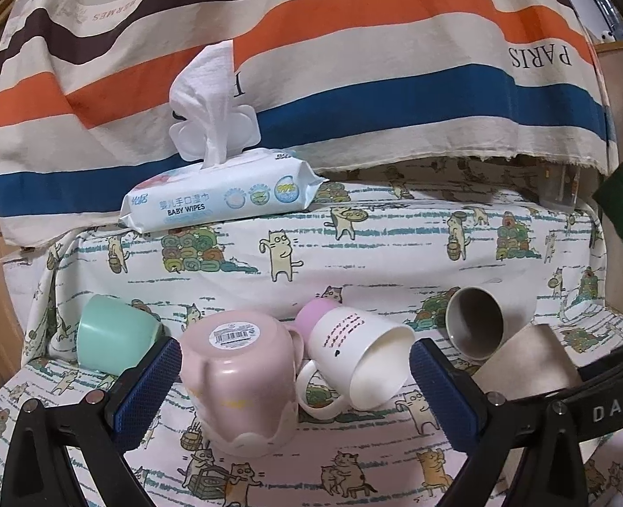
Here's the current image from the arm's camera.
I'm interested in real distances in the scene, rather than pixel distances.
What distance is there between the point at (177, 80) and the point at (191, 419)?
about 328 mm
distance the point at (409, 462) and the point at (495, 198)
about 387 mm
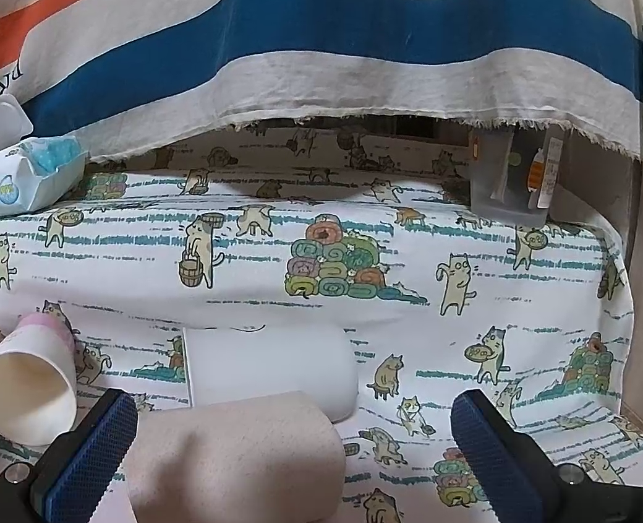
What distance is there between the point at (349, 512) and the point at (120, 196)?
about 344 mm
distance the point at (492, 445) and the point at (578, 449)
about 245 mm
